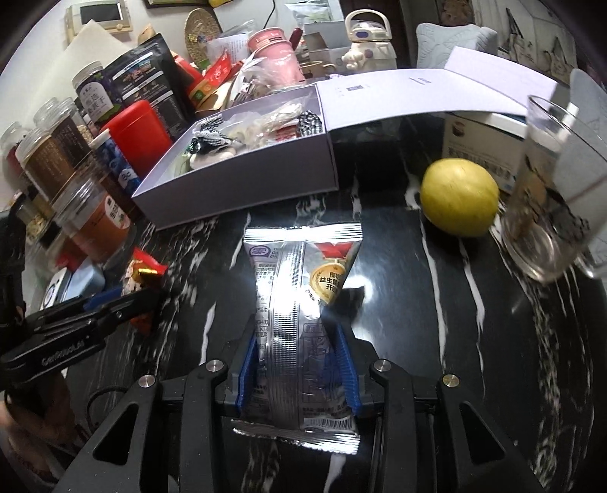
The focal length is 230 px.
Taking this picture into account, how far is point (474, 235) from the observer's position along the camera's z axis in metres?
0.123

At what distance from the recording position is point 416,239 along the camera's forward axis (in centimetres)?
15.4

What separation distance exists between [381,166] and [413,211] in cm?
7.1

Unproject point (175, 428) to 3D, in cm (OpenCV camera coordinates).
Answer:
(-8.3, 11.5, 11.1)

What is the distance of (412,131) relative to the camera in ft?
0.817

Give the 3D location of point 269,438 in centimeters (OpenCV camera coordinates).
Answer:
(-1.6, 9.6, 9.7)

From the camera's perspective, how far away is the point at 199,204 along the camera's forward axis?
221 mm

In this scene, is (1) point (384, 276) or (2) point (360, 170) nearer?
(1) point (384, 276)

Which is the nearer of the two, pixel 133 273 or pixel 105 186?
pixel 133 273

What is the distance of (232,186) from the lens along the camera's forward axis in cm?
20.3

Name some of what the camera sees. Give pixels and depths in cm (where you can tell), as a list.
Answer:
- glass [550, 197]
- silver packet [300, 303]: 9.6 cm
- yellow fruit [459, 197]: 11.4 cm

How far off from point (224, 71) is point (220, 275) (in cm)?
46.9

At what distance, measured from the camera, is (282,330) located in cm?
9.2

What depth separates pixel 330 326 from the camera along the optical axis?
98 millimetres

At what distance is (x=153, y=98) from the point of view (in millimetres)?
283

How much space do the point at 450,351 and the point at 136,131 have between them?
16.64 inches

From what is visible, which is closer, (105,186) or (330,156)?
(330,156)
